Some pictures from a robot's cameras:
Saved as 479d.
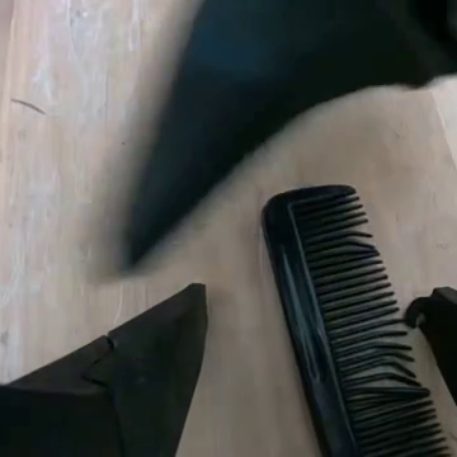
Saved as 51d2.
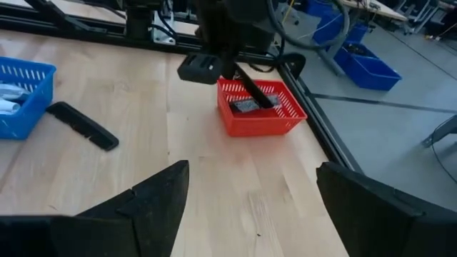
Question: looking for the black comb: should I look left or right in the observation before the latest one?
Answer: right

